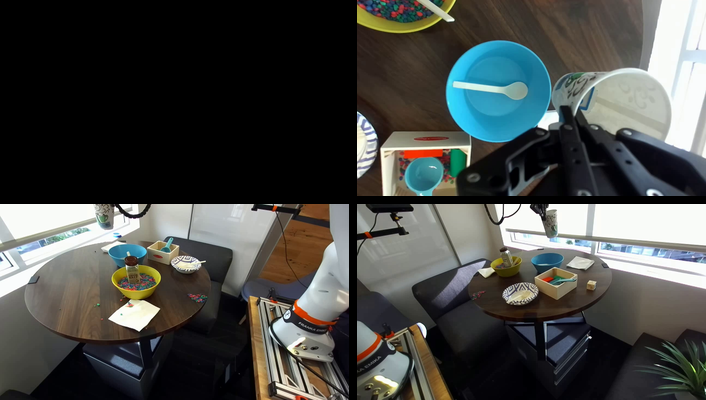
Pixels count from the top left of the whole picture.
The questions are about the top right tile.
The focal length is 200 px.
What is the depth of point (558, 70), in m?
0.43
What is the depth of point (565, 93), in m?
0.20
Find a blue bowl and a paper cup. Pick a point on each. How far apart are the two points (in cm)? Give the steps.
Blue bowl: at (498, 124), depth: about 39.2 cm
Paper cup: at (572, 85), depth: about 19.1 cm
Difference across the image: about 12.2 cm
Depth difference = 39.2 - 19.1 = 20.1 cm
Straight-line distance = sqrt(difference across the image^2 + depth difference^2) = sqrt(12.2^2 + 20.1^2) = 23.5 cm
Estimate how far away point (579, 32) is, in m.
0.42
